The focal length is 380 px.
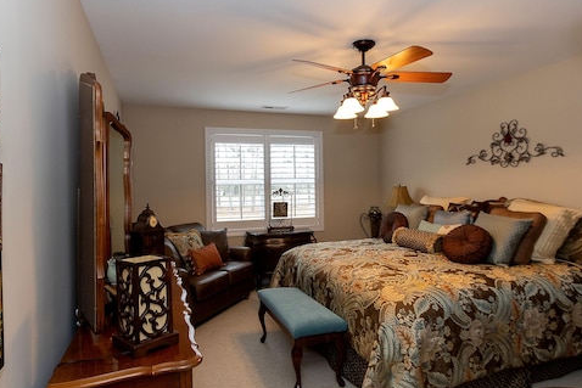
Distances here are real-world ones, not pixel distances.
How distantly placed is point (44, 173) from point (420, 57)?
2.25m

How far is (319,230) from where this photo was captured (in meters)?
6.07

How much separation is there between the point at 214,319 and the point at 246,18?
10.0 feet

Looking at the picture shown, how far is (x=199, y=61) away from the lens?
339 centimetres

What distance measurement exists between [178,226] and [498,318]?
3612 millimetres

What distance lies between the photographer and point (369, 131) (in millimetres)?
6333

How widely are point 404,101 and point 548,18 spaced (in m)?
2.49

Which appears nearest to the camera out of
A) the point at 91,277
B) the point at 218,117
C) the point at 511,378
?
the point at 91,277

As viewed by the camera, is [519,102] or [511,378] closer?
[511,378]

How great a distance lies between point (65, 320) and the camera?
5.60 feet

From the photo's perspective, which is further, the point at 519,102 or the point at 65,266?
the point at 519,102

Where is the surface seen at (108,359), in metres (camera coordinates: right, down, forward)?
(-0.63, 0.58, 1.32)

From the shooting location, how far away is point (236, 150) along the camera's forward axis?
5.63m

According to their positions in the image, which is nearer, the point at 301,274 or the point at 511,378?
the point at 511,378

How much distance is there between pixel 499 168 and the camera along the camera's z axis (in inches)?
166

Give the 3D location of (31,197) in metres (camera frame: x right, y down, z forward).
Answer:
(-0.88, 0.01, 1.30)

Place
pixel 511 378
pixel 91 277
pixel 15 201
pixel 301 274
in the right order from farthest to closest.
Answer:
pixel 301 274
pixel 511 378
pixel 91 277
pixel 15 201

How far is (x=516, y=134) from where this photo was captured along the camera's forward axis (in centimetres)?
400

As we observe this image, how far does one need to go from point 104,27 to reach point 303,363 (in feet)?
9.57

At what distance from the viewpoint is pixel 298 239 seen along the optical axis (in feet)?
18.2

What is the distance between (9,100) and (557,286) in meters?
3.28

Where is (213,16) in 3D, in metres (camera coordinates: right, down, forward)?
(-0.50, -1.16, 2.52)

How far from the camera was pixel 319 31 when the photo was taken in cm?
273
